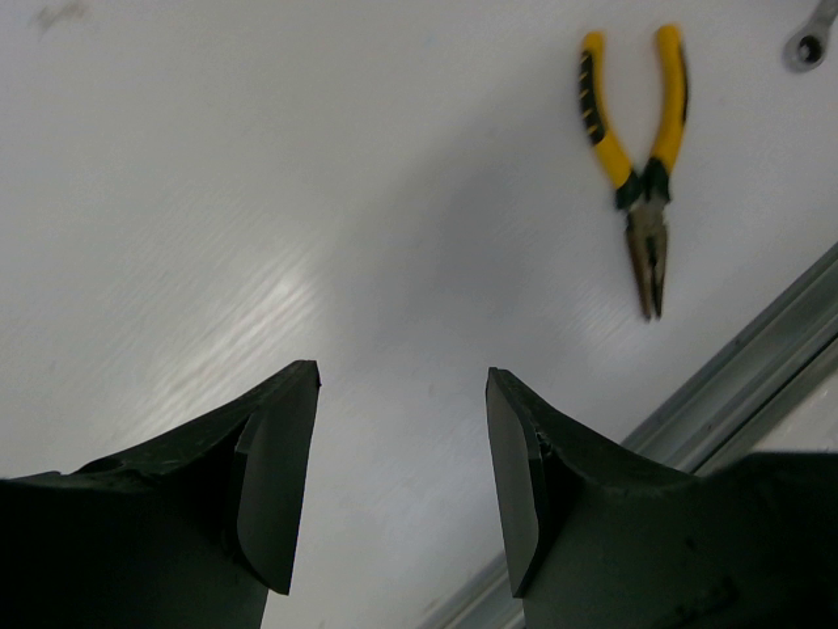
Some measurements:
Question: Measure the gap from the fingertips to the yellow-handled pliers. Give it in centimeters. Format: JSON
Answer: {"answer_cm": 21.4}

